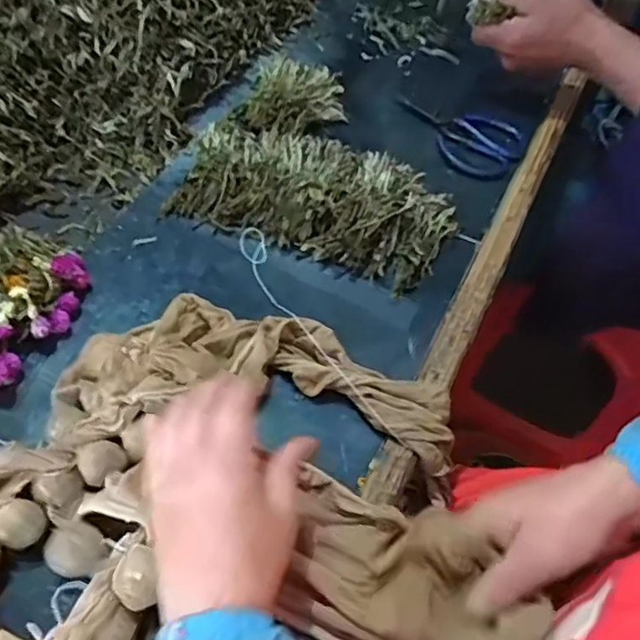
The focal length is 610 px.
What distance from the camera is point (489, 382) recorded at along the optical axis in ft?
3.356

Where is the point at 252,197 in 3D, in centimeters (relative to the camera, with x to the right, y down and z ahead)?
(-6.4, -11.3, 56.8)

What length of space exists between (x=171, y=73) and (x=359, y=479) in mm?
452

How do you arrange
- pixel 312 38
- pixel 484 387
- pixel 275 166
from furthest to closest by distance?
pixel 484 387 > pixel 312 38 > pixel 275 166

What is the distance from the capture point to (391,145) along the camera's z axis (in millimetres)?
662

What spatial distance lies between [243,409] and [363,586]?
5.62 inches

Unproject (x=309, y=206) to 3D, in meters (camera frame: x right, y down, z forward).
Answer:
(-0.010, -0.103, 0.562)

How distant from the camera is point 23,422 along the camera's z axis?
444mm

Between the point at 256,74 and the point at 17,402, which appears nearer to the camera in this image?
the point at 17,402

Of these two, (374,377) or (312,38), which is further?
(312,38)

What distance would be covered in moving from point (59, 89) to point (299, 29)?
0.314 meters

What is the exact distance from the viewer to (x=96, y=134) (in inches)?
24.38

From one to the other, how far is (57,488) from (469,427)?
0.829 metres

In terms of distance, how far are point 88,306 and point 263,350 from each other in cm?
15.9

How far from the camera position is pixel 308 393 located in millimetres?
471

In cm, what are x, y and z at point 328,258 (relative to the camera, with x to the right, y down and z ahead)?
(0.6, -5.4, 55.2)

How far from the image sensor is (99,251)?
54.1 cm

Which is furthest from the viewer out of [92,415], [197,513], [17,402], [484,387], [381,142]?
[484,387]

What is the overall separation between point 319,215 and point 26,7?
354 mm

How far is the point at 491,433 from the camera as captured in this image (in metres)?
1.067

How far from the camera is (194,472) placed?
0.317 metres

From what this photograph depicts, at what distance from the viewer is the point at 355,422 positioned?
0.467 m

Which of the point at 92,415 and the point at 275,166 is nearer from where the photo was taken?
the point at 92,415
